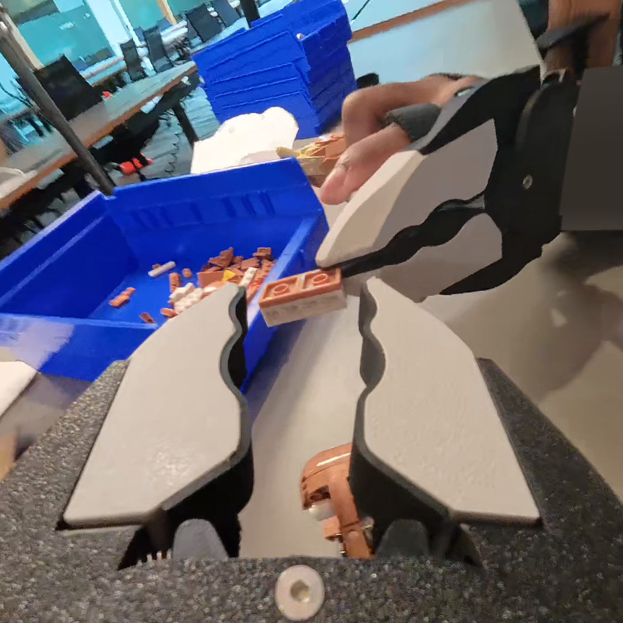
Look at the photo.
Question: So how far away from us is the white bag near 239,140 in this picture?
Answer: Roughly 714 millimetres

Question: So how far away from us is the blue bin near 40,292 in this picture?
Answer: Roughly 426 millimetres

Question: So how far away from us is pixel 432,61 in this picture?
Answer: Roughly 1027 millimetres

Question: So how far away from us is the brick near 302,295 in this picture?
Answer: Roughly 148 millimetres

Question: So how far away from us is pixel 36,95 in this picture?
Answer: Roughly 677 millimetres

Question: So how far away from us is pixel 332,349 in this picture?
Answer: Roughly 321 millimetres

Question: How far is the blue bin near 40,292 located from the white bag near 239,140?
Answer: Roughly 432 millimetres

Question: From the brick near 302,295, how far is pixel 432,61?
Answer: Roughly 1116 millimetres

